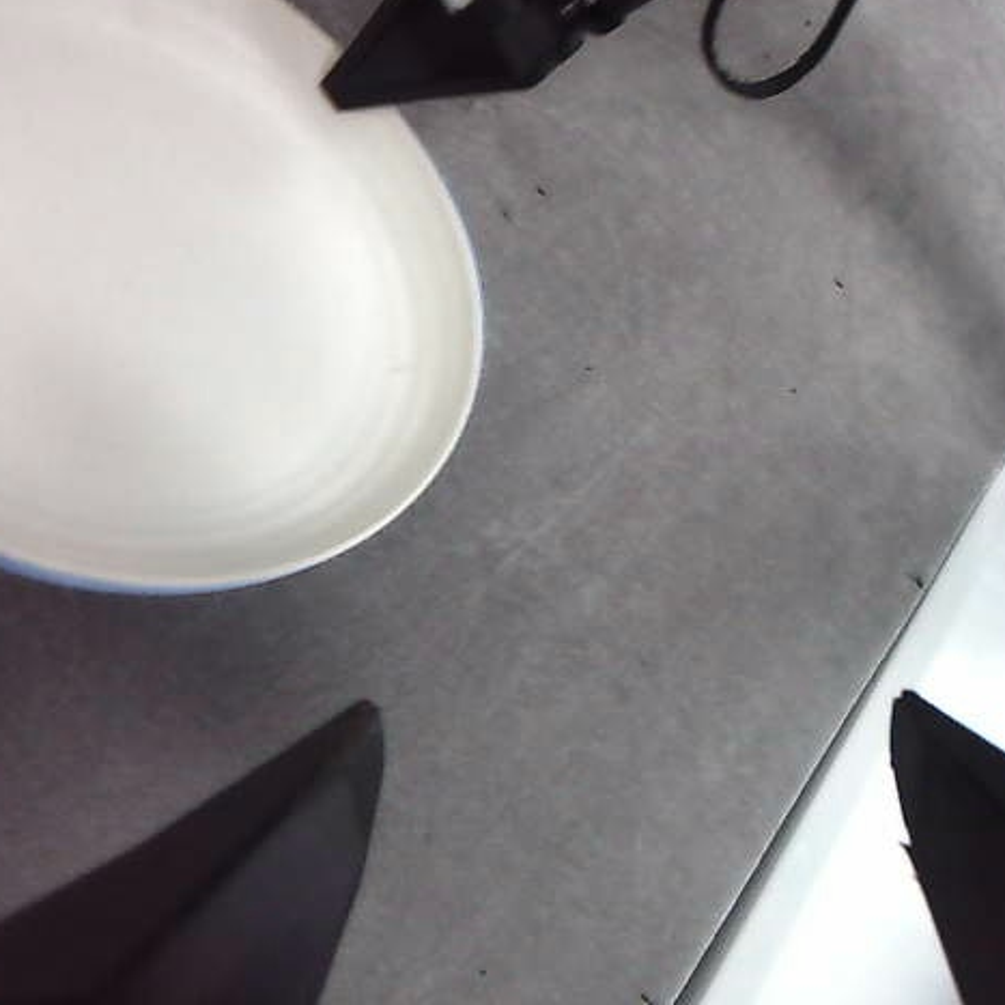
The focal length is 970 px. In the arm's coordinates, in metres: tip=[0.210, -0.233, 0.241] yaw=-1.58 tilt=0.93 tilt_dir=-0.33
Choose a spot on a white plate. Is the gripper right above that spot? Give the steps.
White plate: pixel (209, 295)
Where the gripper would land: (366, 909)
Error right in the picture ≈ -0.081 m
Error up in the picture ≈ 0.171 m
Picture right, in the arm's axes = (cos(yaw), sin(yaw)) = (cos(-1.58), sin(-1.58)) = (-0.009, -1.000)
Picture up, in the arm's axes = (-sin(yaw), cos(yaw)) = (1.000, -0.009)
Move = error right * picture right + error up * picture up = -0.081 * (-0.009, -1.000) + 0.171 * (1.000, -0.009) = (0.172, 0.079) m
Target = tip + move = (0.210, -0.233) + (0.172, 0.079) = (0.382, -0.154) m
Length of the move = sqrt(0.172^2 + 0.079^2) = 0.189 m
Lined up (within 0.02 m)? 0.189 >= 0.02, so no
